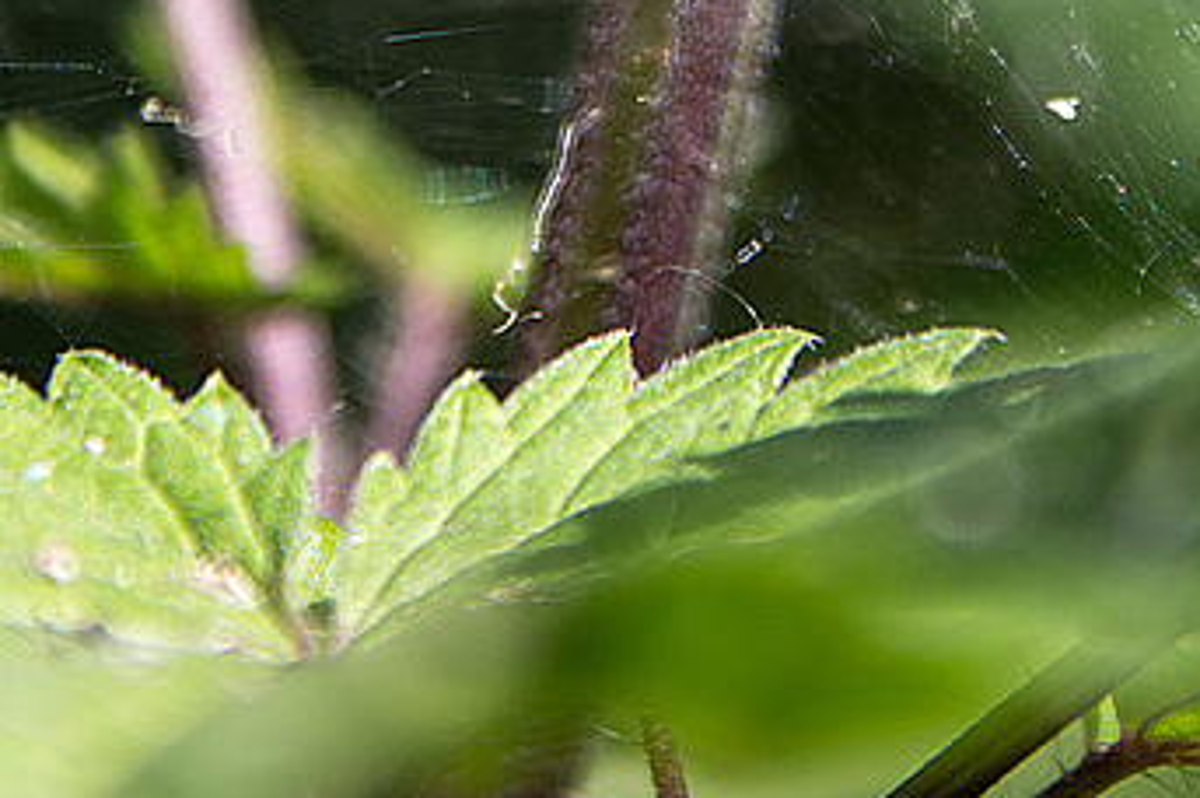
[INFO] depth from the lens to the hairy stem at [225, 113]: 13 centimeters
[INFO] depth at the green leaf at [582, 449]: 9 centimeters
